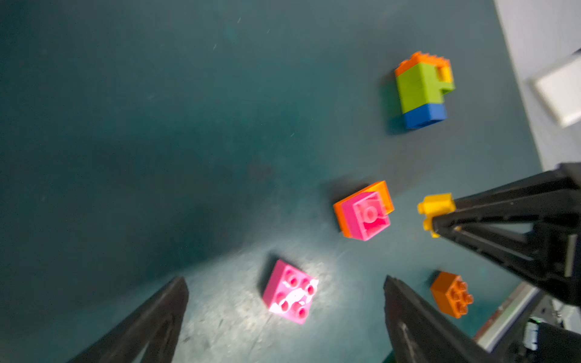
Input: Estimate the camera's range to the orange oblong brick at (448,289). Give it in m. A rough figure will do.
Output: Roughly 0.23 meters.
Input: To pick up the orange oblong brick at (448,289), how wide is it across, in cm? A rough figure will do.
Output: About 4 centimeters across.
